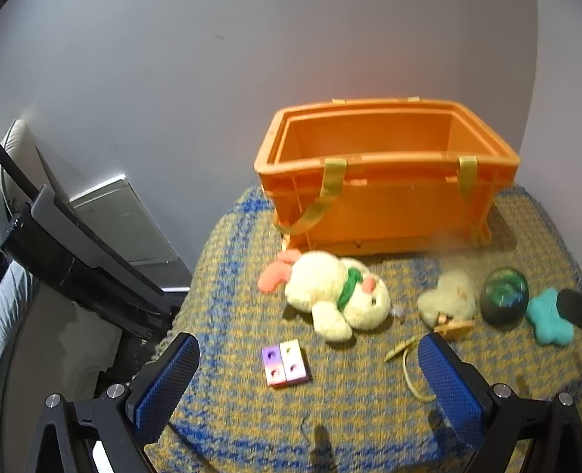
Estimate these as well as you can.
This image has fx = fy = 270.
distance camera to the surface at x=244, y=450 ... 196 mm.
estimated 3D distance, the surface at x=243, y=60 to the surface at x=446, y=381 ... 473 mm.
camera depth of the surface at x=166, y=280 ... 833 mm.
